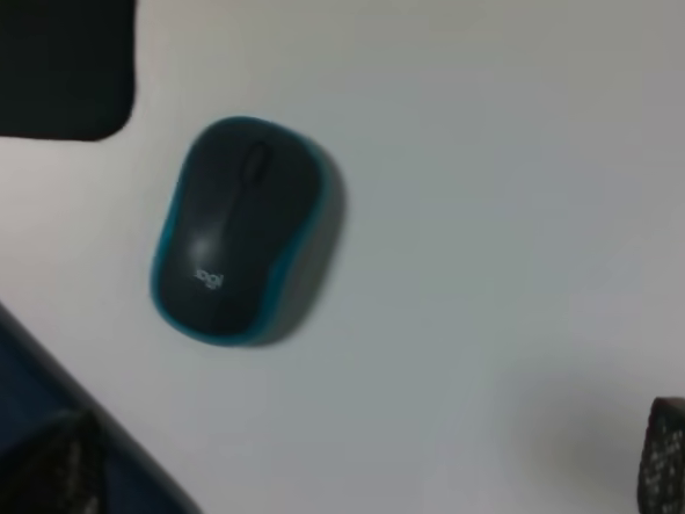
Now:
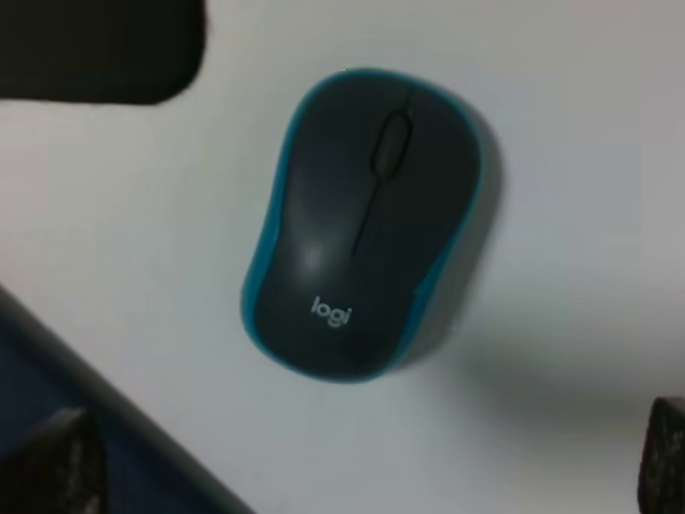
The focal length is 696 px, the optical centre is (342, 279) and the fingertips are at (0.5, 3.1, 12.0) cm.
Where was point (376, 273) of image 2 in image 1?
[241, 251]
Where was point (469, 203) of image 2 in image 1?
[312, 209]
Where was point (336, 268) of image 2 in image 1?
[212, 246]
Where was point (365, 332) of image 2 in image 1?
[236, 300]
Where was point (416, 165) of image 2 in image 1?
[272, 178]
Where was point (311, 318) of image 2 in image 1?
[195, 282]
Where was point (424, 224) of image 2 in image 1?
[276, 219]
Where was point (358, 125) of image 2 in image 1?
[232, 151]
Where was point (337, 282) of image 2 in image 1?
[213, 255]
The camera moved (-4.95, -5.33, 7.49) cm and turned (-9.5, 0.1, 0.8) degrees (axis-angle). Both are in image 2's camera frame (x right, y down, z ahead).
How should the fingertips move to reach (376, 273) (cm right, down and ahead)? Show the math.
Same point in image 1: (241, 251)
Lens distortion: small
Without the rotation = (241, 251) rotated by (9.5, -0.1, -0.8) degrees = (236, 135)
Shift in x = 236 − 376 = -140 px
Pixels from centre = 236 − 342 = -106 px
Depth = (focal length × move right − pixels from centre × move ahead) ÷ shift = (696 × (-4.95) − (-106) × 7.49) ÷ (-140) = (-3445.2 − (-793.94)) ÷ (-140) = -2651.26 ÷ (-140) = 18.9 cm
Right of the camera = (x − centre x) × depth ÷ focal length = (376 − 342) × 18.9 ÷ 696 = 0.9 cm
Down from the camera = (y − centre y) × depth ÷ focal length = (273 − 279) × 18.9 ÷ 696 = -0.2 cm
From the fingertips = (right, down, depth) − fingertips = (0.9, -0.2, 18.9) − (0.5, 3.1, 12.0) = (0.4, -3.3, 6.9) cm
Between the fingers? no
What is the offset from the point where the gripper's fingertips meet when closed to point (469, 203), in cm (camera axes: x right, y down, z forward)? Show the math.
Same point in image 1: (312, 209)
Lens distortion: small
Without the rotation = (312, 209) rotated by (9.5, -0.1, -0.8) degrees = (308, 90)
Shift in x = 308 − 469 = -161 px
Pixels from centre = 308 − 342 = -34 px
Depth = (focal length × move right − pixels from centre × move ahead) ÷ shift = (696 × (-4.95) − (-34) × 7.49) ÷ (-161) = (-3445.2 − (-254.66)) ÷ (-161) = -3190.54 ÷ (-161) = 19.8 cm
Right of the camera = (x − centre x) × depth ÷ focal length = (469 − 342) × 19.8 ÷ 696 = 3.6 cm
Down from the camera = (y − centre y) × depth ÷ focal length = (203 − 279) × 19.8 ÷ 696 = -2.2 cm
From the fingertips = (right, down, depth) − fingertips = (3.6, -2.2, 19.8) − (0.5, 3.1, 12.0) = (3.1, -5.3, 7.8) cm
Between the fingers? no
